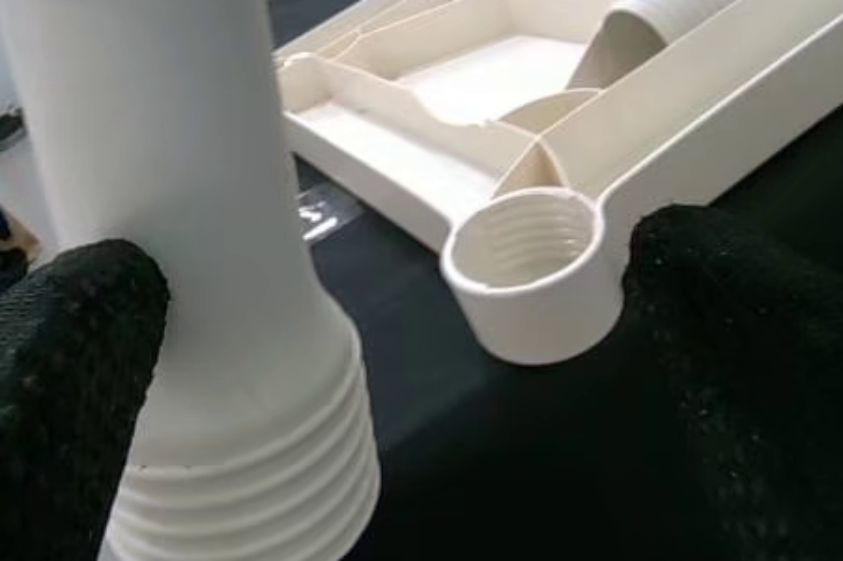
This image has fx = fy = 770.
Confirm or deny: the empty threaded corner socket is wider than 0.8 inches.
yep
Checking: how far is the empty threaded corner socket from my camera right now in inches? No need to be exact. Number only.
10
